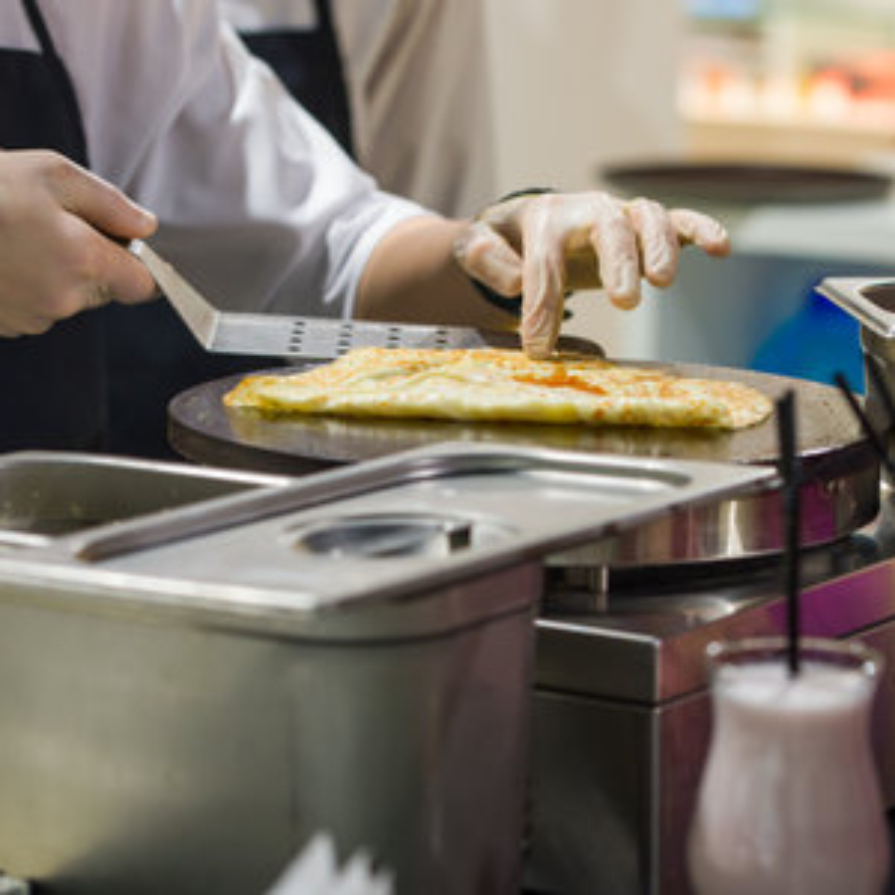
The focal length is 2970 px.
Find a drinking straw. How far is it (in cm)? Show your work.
Position in the image: (792, 526)
Edge pixels: (786, 392), (795, 675)
Span in pixels = sqrt((795 - 786)^2 + (675 - 392)^2) = 283 px
Physical span ≈ 11.2 cm
Distance = focal length * physical span / span in pixels = 2970 * 11.2 / 283 = 117.5 cm
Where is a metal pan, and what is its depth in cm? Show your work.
Position in the image: (645, 547)
Edge pixels: (168, 428), (878, 493)
Span in pixels = sqrt((878 - 168)^2 + (493 - 428)^2) = 713 px
Physical span ≈ 34.5 cm
Distance = focal length * physical span / span in pixels = 2970 * 34.5 / 713 = 143.7 cm
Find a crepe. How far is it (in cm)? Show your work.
Position in the image: (505, 392)
Edge pixels: (231, 392), (768, 404)
Span in pixels = sqrt((768 - 231)^2 + (404 - 392)^2) = 537 px
Physical span ≈ 27.7 cm
Distance = focal length * physical span / span in pixels = 2970 * 27.7 / 537 = 153.2 cm
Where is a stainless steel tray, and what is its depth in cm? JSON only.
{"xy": [365, 529], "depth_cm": 122.1}
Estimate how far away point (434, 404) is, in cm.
150.7
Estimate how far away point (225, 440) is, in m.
1.457
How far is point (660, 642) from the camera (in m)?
1.276
